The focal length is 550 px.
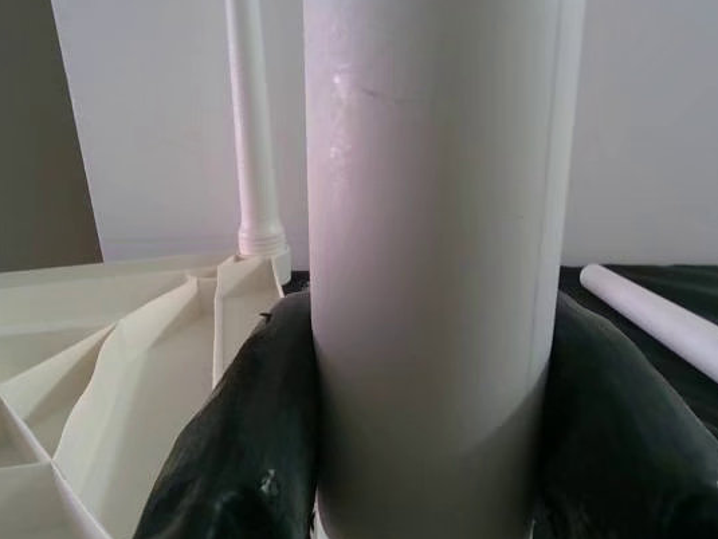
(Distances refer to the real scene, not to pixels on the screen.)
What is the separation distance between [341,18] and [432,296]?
1.29 inches

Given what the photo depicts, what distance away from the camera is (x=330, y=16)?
0.062 m

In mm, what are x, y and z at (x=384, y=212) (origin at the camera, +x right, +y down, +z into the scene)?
(3, -7, 62)

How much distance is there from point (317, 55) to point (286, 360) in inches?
1.47

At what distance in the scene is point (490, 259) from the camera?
6.2 cm

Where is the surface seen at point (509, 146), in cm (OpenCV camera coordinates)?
(1.7, -1.4, 6.0)

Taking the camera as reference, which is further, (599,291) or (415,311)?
(599,291)

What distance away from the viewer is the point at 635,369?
63 mm

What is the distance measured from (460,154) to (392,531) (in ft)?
0.163

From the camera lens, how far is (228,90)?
0.568 metres

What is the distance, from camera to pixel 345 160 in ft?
0.211

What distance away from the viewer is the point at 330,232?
0.068 meters

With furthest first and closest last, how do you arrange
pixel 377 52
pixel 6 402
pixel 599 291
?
pixel 599 291 > pixel 6 402 > pixel 377 52

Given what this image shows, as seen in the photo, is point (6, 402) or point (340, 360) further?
point (6, 402)

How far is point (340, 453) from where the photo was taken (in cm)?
7.3

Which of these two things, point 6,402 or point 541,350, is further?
point 6,402

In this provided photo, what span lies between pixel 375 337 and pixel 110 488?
0.760 feet

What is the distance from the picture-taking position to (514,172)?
0.061m

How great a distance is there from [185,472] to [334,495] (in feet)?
0.075

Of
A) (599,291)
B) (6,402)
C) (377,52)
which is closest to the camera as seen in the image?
(377,52)

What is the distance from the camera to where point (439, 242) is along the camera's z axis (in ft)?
0.201

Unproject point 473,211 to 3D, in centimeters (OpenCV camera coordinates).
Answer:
(1.3, -0.7, 6.1)
